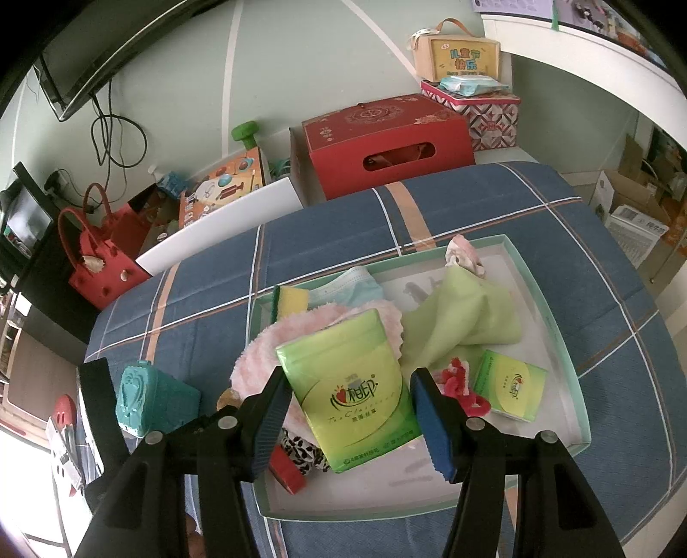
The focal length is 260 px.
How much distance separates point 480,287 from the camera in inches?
7.68

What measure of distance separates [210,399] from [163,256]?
0.38 m

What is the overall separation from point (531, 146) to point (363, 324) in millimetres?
1098

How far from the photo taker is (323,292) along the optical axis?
0.26m

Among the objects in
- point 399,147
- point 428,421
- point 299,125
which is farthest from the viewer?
point 299,125

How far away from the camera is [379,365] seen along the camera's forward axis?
0.353 ft

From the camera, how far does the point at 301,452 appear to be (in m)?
0.18

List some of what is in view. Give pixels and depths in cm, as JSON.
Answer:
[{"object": "tray", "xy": [559, 345], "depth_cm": 17.9}]

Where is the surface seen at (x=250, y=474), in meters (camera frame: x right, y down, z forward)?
(-0.030, 0.052, 0.064)

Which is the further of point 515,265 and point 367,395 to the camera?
point 515,265

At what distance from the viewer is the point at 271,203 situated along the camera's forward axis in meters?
0.44

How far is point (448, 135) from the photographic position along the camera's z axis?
16.81 inches

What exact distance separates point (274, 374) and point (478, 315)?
0.16 metres

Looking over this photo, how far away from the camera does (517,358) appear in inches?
8.20

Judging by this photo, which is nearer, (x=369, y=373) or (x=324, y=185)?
(x=369, y=373)

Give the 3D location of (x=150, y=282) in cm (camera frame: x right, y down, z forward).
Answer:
(-42.2, -4.3, 44.9)

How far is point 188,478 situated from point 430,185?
529mm

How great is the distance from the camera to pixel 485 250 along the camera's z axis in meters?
0.26
